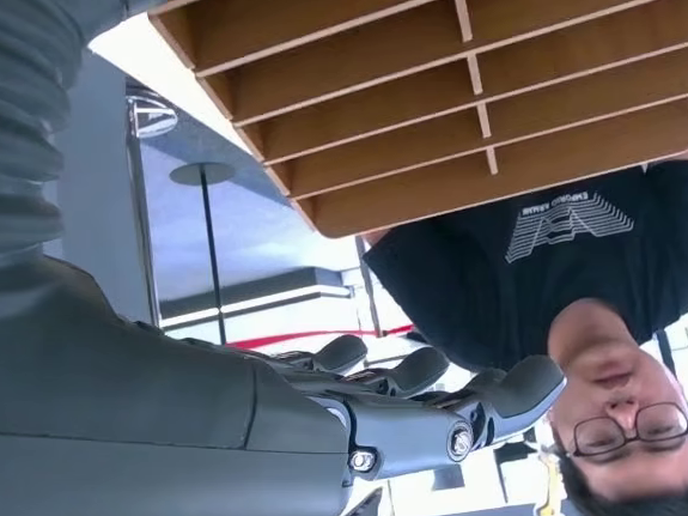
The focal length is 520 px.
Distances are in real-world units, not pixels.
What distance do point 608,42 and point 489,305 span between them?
61.0 centimetres

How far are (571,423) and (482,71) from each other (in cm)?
55.2

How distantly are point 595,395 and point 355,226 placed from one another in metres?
0.49

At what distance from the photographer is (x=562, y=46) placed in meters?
0.19

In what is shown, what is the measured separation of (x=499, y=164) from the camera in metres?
0.24

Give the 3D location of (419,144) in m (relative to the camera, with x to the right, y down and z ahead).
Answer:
(0.035, -0.052, 0.231)

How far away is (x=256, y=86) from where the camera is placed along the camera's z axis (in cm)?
20.9

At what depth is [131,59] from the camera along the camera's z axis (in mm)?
336

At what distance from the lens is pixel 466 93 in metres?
0.20

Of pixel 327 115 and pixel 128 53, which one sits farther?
pixel 128 53

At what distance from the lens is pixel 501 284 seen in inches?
29.85

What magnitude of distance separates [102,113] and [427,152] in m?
1.45

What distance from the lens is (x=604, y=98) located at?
206mm

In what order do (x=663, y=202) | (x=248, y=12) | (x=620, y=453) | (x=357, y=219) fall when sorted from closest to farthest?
(x=248, y=12) < (x=357, y=219) < (x=620, y=453) < (x=663, y=202)

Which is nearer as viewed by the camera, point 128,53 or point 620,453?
point 128,53

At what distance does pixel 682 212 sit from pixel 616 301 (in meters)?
0.17

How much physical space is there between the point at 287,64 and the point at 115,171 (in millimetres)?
1396

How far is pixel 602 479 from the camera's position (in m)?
0.58

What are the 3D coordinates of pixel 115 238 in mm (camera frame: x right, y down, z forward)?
(-582, -50, 1403)

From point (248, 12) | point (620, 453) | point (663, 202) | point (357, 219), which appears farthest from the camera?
point (663, 202)

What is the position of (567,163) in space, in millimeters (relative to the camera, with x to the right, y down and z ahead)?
(106, -45, 233)

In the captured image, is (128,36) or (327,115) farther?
(128,36)

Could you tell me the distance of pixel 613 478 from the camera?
0.57m
